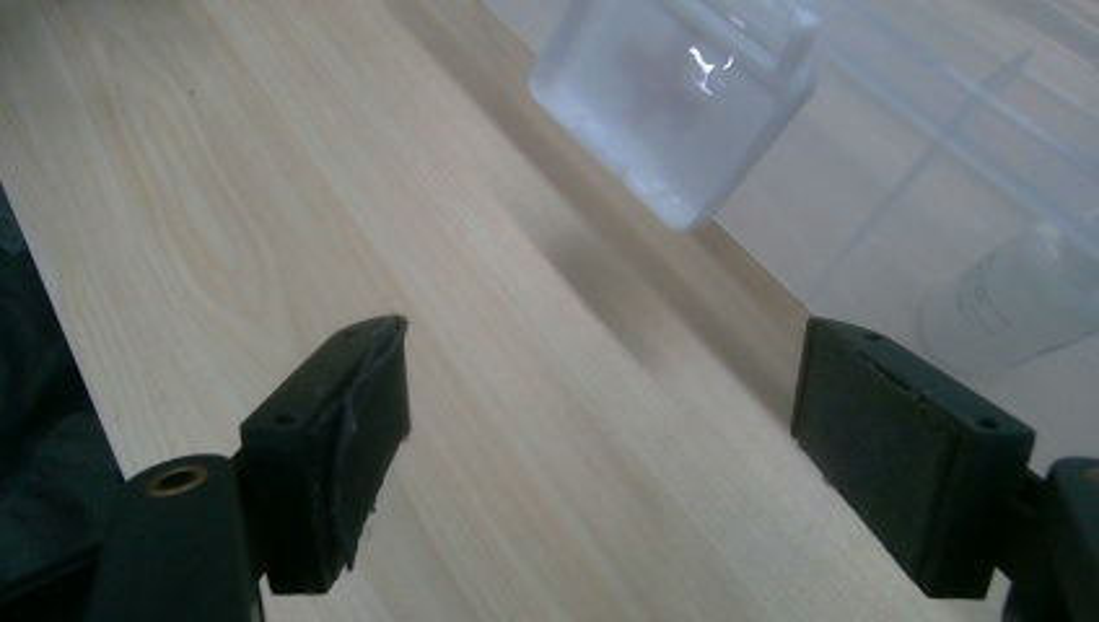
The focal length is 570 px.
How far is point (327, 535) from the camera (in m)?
0.07
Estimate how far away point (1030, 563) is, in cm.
6.3
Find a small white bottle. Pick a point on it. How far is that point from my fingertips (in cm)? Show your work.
Where the fingertips would meet: pixel (593, 343), depth ≈ 11.2 cm
Small white bottle: pixel (1017, 309), depth ≈ 14.8 cm
Ahead = object depth - fingertip depth = 14.8 - 11.2 = 3.6 cm
Right of the fingertips ≈ 11.6 cm
Down from the fingertips ≈ -0.7 cm
Distance = sqrt(ahead^2 + right^2 + down^2) = sqrt(3.6^2 + 11.6^2 + (-0.7)^2) = 12.2 cm
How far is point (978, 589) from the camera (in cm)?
7.0
